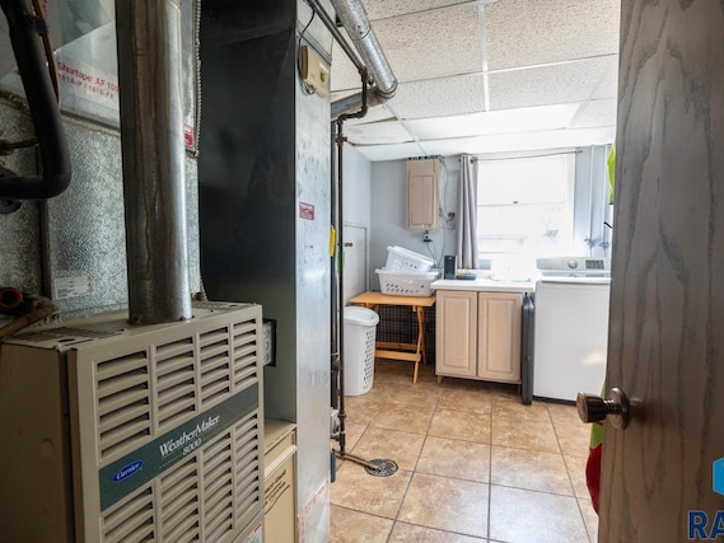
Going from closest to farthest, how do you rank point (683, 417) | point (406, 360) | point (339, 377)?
point (683, 417) < point (339, 377) < point (406, 360)

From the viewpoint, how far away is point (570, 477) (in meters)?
2.05

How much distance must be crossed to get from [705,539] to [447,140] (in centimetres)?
347

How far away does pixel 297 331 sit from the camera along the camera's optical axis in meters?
1.27

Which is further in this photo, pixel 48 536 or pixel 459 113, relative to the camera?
pixel 459 113

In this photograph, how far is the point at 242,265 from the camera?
1.33m

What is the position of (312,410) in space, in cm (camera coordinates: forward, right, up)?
(138, -18, -50)

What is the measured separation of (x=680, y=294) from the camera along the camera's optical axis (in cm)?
52

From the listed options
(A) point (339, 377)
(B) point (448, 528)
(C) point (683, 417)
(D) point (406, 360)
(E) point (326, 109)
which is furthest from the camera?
(D) point (406, 360)

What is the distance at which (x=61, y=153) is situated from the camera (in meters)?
0.62

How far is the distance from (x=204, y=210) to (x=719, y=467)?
1.42 metres

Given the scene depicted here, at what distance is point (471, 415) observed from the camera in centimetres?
281

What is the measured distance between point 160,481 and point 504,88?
2612 mm

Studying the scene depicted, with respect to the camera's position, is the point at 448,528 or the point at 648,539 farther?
the point at 448,528

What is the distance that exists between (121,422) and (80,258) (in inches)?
15.5

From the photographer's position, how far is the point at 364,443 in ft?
8.02

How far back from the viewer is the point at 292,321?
4.14 feet

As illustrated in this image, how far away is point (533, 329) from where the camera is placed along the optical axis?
2971mm

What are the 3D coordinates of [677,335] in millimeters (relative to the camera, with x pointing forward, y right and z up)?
(524, 446, -90)

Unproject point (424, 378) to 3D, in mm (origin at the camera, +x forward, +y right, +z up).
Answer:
(3572, 594, -1010)

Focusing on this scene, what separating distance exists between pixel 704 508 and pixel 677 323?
0.76 feet

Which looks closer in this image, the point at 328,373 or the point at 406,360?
the point at 328,373

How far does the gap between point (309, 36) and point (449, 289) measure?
240 cm
